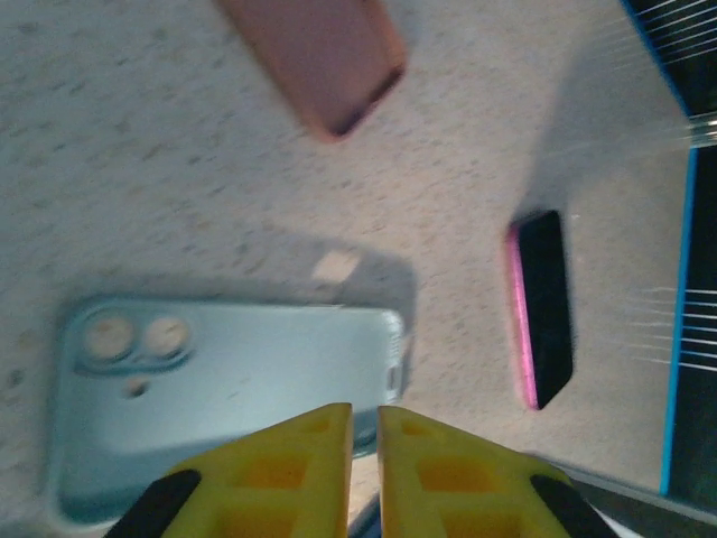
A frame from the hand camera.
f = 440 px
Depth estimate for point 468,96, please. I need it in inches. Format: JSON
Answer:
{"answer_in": 10.9}
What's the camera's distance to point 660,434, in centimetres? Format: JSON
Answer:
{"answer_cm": 56.9}
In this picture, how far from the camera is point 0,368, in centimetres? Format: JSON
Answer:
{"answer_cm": 12.9}
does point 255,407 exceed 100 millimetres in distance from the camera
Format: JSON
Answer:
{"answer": true}
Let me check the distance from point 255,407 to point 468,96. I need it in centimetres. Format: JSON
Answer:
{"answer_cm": 22.4}
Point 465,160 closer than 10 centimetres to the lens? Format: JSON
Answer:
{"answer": false}
